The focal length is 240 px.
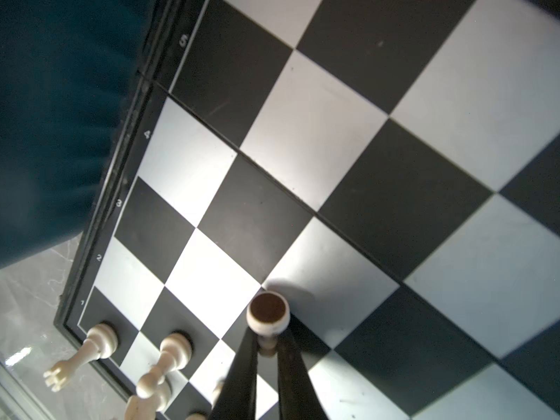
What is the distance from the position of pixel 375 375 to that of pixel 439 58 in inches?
3.96

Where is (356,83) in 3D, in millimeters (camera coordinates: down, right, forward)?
(-36, 23, 72)

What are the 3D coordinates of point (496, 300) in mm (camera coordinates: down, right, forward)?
(26, 65, 76)

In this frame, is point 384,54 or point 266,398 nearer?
point 384,54

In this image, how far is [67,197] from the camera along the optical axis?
0.348 ft

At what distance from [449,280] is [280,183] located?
0.062 m

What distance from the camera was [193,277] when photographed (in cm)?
10.5

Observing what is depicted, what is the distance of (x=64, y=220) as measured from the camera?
112 millimetres

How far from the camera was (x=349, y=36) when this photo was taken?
0.230ft

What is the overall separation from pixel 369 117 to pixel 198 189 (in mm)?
67

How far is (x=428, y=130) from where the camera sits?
2.78 inches

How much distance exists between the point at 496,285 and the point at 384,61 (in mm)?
71

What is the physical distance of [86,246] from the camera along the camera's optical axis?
0.390ft

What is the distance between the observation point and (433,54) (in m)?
0.066

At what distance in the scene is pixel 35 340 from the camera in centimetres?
19.5

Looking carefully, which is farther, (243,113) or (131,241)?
(131,241)

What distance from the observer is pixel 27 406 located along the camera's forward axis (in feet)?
0.742

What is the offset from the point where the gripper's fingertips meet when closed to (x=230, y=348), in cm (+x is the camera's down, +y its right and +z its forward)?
(1.2, -1.6, 1.3)

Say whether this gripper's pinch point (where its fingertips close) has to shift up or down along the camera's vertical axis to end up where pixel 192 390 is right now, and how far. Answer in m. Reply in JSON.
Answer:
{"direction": "down", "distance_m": 0.040}

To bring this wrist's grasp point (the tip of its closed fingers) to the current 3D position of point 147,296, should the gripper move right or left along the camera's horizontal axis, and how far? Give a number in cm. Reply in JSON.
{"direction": "left", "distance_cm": 6.0}

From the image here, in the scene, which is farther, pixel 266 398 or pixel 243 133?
pixel 266 398

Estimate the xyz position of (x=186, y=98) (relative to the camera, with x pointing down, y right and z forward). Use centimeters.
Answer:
(-4.0, -3.7, 8.8)

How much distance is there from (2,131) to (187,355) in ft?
0.351

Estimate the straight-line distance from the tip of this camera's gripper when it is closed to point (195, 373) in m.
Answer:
0.052

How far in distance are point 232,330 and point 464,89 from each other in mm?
115
